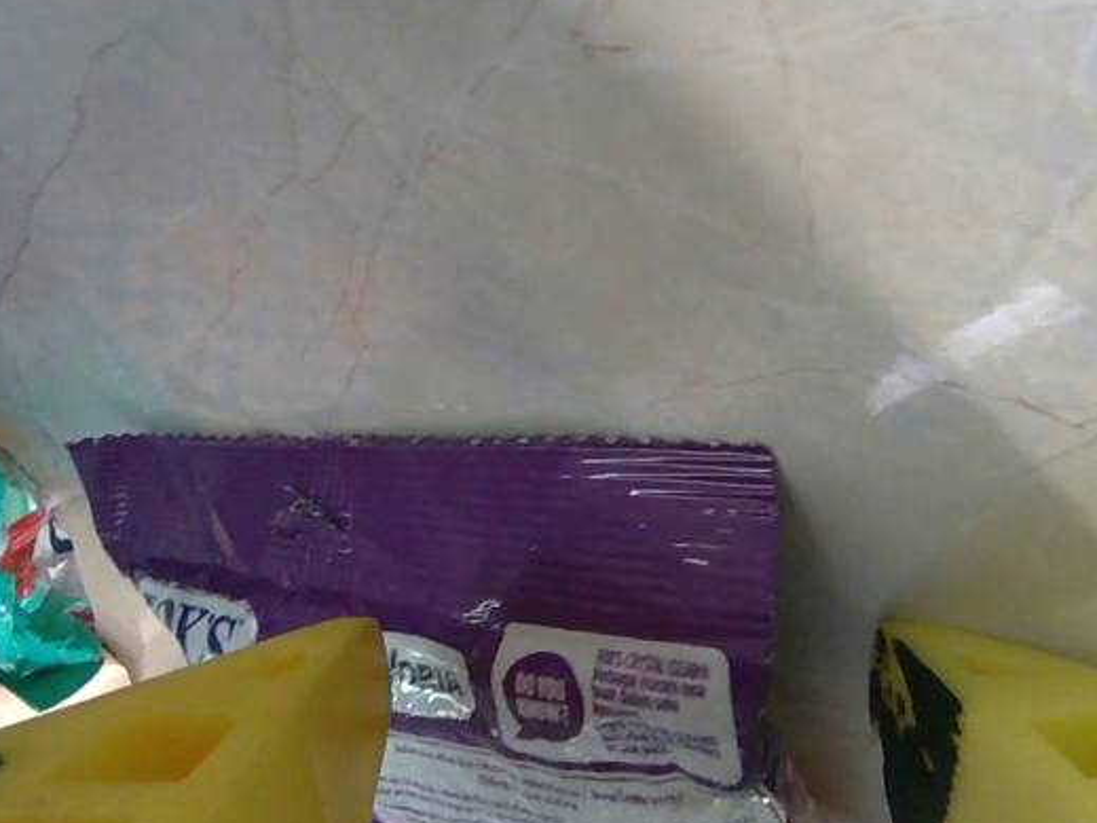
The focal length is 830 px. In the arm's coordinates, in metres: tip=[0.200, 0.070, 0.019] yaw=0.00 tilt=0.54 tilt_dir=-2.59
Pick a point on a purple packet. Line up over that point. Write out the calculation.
Purple packet: at (571, 593)
Going straight down, the gripper lands at: (629, 661)
Gap right in the picture ≈ -0.007 m
Gap up in the picture ≈ 0.008 m
Picture right, in the arm's axes = (cos(yaw), sin(yaw)) = (cos(0.00), sin(0.00)) = (1.000, 0.000)
Picture up, in the arm's axes = (-sin(yaw), cos(yaw)) = (0.000, 1.000)
Move = gap right × picture right + gap up × picture up = -0.007 × (1.000, 0.000) + 0.008 × (0.000, 1.000) = (-0.007, 0.008) m
New position = tip + move = (0.200, 0.070) + (-0.007, 0.008) = (0.193, 0.078) m
Distance to move = √((-0.007)² + 0.008²) = 0.011 m
Lined up already (within 0.02 m)? 0.011 < 0.02, so yes
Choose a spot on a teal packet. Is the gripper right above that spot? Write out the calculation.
Teal packet: at (22, 620)
Going straight down, the gripper lands at: (629, 661)
Gap right in the picture ≈ -0.163 m
Gap up in the picture ≈ -0.098 m (as if seen from straight overhead; perspective puts the point's pixel above the landing spot)
Picture right, in the arm's axes = (cos(yaw), sin(yaw)) = (cos(0.00), sin(0.00)) = (1.000, 0.000)
Picture up, in the arm's axes = (-sin(yaw), cos(yaw)) = (0.000, 1.000)
Move = gap right × picture right + gap up × picture up = -0.163 × (1.000, 0.000) + (-0.098) × (0.000, 1.000) = (-0.163, -0.098) m
New position = tip + move = (0.200, 0.070) + (-0.163, -0.098) = (0.037, -0.028) m
Distance to move = √((-0.163)² + (-0.098)²) = 0.190 m
Lined up (within 0.02 m)? 0.190 ≥ 0.02, so no
